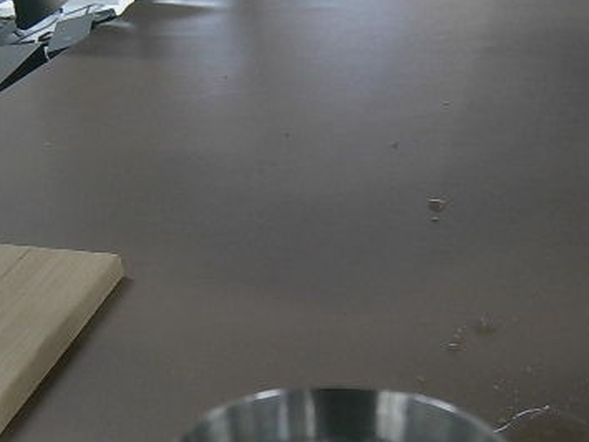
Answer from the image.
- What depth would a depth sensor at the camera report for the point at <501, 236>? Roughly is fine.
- 0.50 m
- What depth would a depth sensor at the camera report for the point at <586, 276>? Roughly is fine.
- 0.45 m
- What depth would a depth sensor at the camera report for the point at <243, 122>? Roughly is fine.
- 0.70 m
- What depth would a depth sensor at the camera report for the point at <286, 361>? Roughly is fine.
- 0.41 m
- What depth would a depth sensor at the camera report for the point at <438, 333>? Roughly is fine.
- 0.42 m
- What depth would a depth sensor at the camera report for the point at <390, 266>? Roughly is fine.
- 0.48 m
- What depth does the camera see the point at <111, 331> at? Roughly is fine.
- 0.44 m
